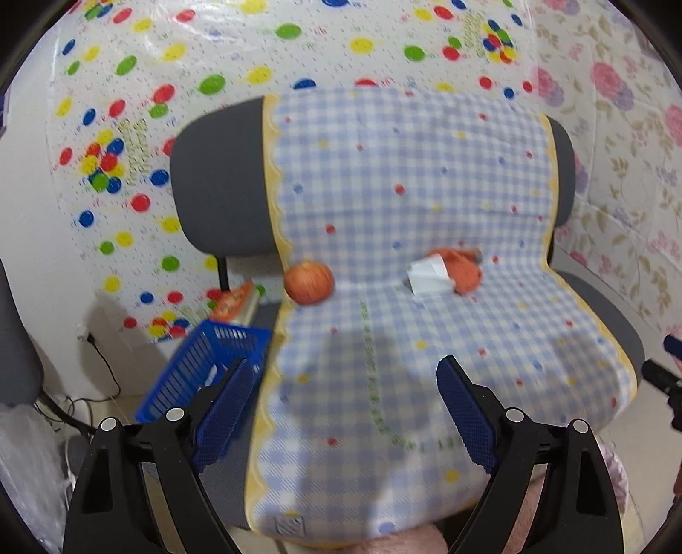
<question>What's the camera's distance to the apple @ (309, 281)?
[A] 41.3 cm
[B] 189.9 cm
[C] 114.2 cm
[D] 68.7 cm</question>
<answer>[A]</answer>
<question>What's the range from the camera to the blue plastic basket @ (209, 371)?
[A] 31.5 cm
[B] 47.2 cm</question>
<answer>[A]</answer>
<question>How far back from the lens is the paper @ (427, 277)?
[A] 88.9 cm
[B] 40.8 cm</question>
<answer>[B]</answer>
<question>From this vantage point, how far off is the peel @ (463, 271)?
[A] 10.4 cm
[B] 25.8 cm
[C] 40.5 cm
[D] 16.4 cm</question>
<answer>[C]</answer>
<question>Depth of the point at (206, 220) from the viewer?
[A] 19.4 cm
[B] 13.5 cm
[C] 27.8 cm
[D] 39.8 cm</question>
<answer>[D]</answer>
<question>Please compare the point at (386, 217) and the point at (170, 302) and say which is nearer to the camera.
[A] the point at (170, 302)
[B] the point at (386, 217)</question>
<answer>[B]</answer>
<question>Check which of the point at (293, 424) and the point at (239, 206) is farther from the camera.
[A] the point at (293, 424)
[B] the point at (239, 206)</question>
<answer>[B]</answer>
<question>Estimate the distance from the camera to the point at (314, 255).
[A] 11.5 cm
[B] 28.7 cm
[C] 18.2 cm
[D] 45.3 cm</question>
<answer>[D]</answer>
